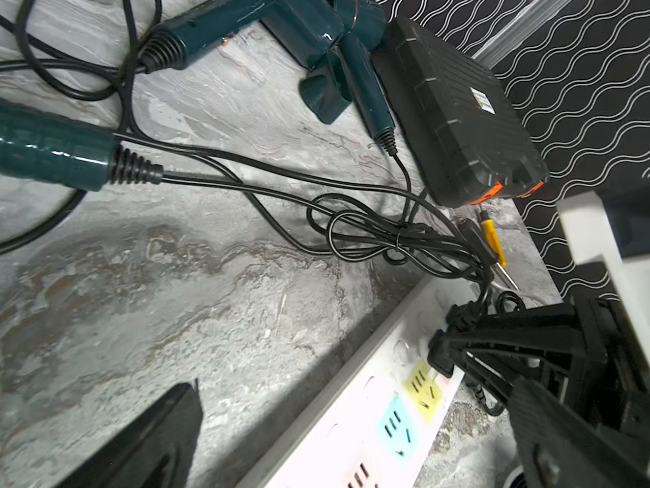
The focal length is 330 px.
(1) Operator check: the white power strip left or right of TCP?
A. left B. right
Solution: A
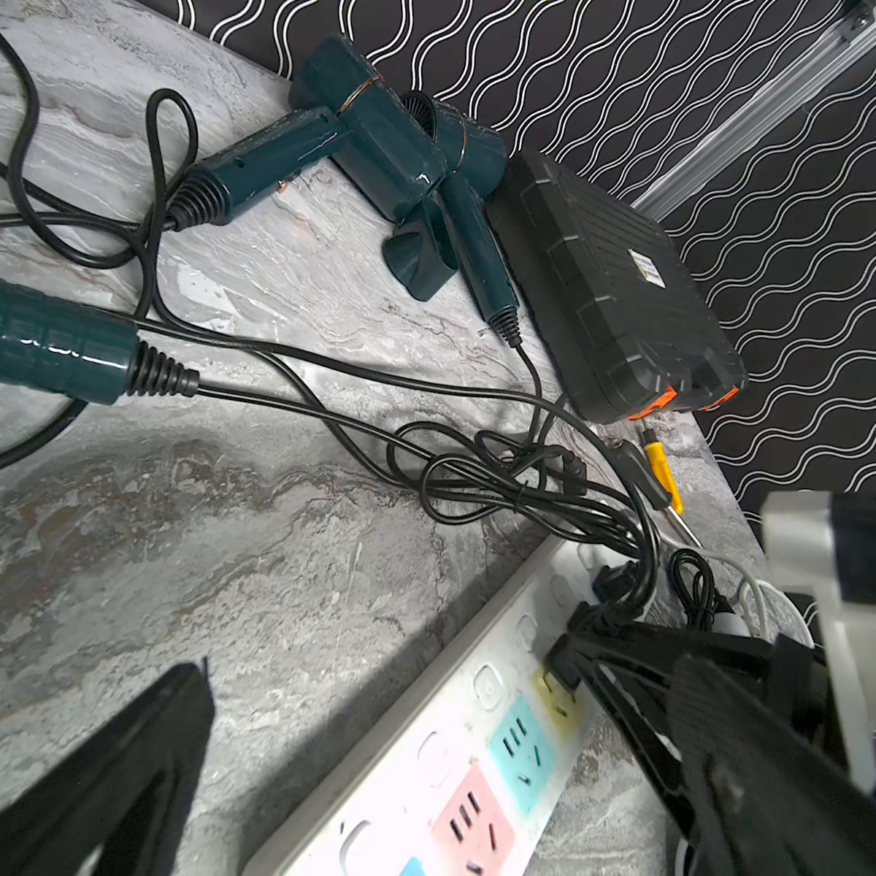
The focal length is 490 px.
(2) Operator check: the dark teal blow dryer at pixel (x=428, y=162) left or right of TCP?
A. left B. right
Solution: A
